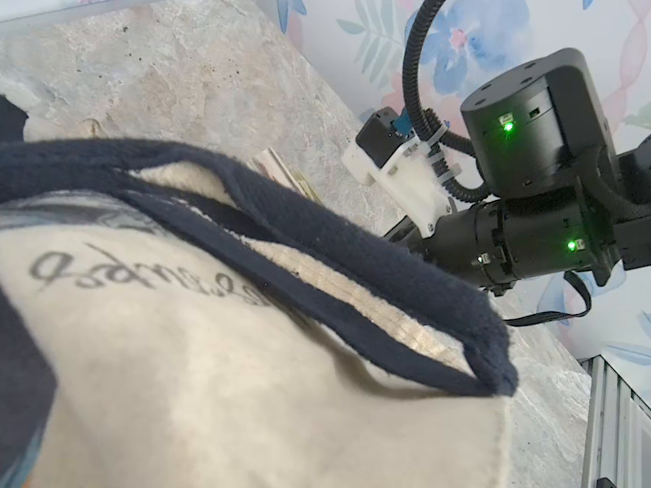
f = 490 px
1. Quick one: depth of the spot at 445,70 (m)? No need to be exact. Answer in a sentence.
Relative to the camera, the spot at 445,70 sits at a depth of 0.66 m.
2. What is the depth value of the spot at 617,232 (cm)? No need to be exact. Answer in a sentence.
The spot at 617,232 is at a depth of 29 cm.
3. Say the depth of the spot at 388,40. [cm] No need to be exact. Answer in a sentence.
The camera sees the spot at 388,40 at a depth of 68 cm.
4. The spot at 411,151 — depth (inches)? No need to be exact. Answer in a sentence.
The range from the camera to the spot at 411,151 is 14 in.
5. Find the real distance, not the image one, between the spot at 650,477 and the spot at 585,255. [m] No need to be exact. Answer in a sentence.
Measured point to point, the spot at 650,477 and the spot at 585,255 are 0.52 m apart.
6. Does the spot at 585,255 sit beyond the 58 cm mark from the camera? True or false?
false
